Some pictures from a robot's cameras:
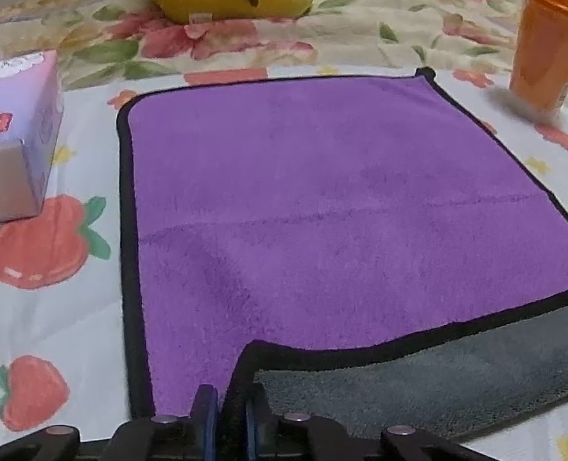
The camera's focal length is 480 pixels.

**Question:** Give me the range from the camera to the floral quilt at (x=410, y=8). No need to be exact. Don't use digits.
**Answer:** Twenty-eight inches.

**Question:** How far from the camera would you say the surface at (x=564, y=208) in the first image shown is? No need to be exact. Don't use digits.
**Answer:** Twelve inches.

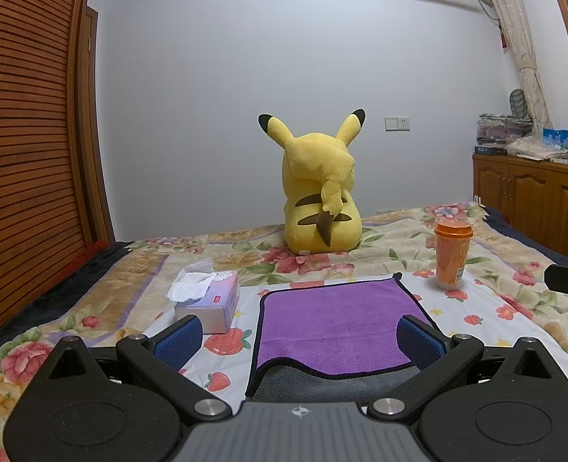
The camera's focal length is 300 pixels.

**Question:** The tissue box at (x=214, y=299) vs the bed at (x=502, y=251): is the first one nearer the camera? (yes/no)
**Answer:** Yes.

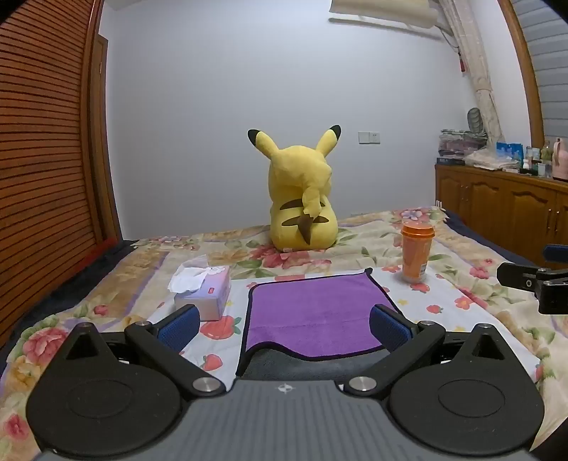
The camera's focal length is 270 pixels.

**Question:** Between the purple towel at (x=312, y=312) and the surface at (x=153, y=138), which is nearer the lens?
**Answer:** The purple towel at (x=312, y=312).

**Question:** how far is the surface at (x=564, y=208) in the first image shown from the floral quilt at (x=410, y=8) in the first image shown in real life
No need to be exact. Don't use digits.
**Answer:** Twenty-one inches.

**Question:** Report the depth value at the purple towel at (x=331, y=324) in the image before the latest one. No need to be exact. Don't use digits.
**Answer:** Nineteen inches.

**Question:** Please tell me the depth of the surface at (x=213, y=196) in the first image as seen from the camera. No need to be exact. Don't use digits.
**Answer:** Eleven inches.

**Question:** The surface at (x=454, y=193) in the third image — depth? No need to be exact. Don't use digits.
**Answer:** Sixty-four inches.

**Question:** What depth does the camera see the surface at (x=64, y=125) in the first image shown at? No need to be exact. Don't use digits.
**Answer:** Fourteen inches.

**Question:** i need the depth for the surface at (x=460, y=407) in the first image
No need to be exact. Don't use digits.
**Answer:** Seven inches.

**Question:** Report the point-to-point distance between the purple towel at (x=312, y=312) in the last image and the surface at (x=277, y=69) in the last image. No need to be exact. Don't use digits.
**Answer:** Sixty-eight inches.

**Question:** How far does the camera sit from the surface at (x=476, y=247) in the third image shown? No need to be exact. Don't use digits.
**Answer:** Thirty inches.

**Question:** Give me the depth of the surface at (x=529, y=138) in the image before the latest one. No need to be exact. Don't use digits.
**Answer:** Fifty-two inches.

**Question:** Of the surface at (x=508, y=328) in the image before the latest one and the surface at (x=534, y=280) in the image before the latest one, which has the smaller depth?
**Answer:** The surface at (x=508, y=328) in the image before the latest one.

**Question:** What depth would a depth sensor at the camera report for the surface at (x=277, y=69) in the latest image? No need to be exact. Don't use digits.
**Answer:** Sixty-one inches.

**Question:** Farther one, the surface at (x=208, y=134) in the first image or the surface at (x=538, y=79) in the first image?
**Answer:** The surface at (x=538, y=79) in the first image.

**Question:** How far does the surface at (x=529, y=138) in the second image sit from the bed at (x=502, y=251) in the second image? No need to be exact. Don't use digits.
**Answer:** Forty-six inches.

